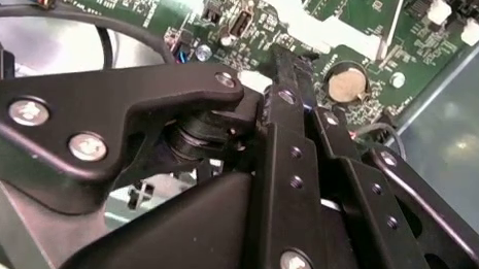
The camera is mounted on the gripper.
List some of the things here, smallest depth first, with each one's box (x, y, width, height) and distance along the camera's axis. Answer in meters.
black cable: [96, 27, 18, 43], 0.201 m
black cable: [354, 123, 53, 37], 0.217 m

